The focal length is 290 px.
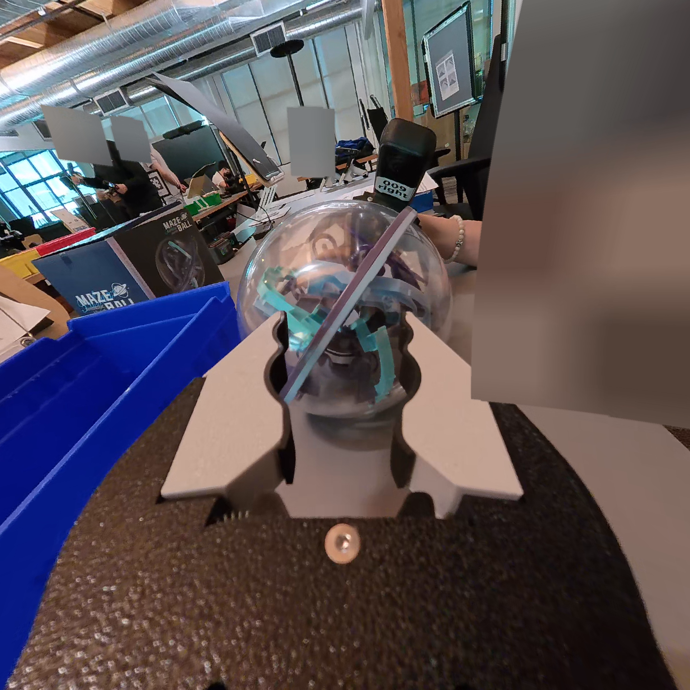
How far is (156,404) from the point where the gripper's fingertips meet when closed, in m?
0.141

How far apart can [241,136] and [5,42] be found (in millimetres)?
6069

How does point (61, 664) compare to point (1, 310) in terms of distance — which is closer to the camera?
point (61, 664)

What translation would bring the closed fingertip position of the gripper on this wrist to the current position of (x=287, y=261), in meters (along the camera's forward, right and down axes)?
(0.018, -0.034, -0.035)

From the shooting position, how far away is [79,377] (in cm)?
32.8

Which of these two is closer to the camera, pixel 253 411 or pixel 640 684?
pixel 640 684

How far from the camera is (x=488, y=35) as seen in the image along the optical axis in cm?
459.5

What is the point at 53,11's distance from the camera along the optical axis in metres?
3.435

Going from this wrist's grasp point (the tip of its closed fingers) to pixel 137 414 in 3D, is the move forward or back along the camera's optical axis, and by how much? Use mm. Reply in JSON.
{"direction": "forward", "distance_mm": 22}

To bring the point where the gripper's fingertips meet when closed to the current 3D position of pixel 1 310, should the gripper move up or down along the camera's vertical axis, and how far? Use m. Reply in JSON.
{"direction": "up", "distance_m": 0.021}

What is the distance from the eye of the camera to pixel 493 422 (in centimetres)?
7.8

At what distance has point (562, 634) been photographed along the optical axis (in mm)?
41

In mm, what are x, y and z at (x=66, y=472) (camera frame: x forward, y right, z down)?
(134, -129, 59)

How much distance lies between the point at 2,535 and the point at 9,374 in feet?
0.828

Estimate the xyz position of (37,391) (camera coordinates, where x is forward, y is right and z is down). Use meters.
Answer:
(0.291, -0.308, 0.047)

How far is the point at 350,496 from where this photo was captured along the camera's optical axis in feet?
0.623

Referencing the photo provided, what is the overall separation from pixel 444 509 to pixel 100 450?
173 millimetres

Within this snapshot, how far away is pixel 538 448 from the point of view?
71 mm

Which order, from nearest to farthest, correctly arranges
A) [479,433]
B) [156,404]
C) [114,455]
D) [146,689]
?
1. [146,689]
2. [479,433]
3. [114,455]
4. [156,404]

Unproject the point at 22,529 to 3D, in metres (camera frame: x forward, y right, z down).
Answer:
(0.116, -0.130, 0.074)

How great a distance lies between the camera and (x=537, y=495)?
0.201ft

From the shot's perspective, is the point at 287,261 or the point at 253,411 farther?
the point at 287,261

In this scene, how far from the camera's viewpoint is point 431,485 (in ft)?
0.219

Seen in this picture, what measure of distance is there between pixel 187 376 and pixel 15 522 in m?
0.118

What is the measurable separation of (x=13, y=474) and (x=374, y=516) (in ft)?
1.079

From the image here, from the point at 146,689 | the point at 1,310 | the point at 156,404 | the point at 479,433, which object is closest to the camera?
the point at 146,689
